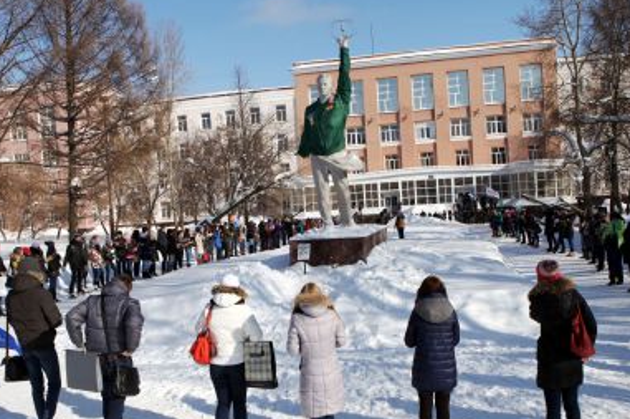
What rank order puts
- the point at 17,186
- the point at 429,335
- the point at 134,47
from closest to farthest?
1. the point at 429,335
2. the point at 17,186
3. the point at 134,47

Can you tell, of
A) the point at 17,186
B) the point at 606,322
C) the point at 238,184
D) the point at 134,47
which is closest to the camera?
the point at 606,322

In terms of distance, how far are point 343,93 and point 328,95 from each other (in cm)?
34

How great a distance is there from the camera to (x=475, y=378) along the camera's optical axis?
290 inches

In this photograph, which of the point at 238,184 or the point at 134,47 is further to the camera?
the point at 238,184

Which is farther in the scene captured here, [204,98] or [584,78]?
[204,98]

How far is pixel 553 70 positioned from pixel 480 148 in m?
25.1

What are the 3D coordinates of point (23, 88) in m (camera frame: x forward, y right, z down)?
(18.89, -8.37, -3.45)

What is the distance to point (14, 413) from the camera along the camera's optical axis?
728cm

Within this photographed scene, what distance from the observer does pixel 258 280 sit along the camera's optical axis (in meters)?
12.0

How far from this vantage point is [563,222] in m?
21.9

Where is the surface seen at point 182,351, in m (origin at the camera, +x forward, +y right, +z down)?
(10.06, -2.08, 2.24)

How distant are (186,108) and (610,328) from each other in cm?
6207

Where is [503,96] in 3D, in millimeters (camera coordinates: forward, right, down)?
(59451, 16995, -10078)

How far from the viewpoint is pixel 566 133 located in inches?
1239

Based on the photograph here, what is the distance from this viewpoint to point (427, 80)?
60.9 metres

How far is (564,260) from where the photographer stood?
20175 mm

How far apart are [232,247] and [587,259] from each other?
12899mm

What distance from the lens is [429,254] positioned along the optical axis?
15723mm

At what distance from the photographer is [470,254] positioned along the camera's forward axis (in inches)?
663

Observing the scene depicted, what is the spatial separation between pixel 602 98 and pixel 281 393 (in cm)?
2459

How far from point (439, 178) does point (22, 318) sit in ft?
184
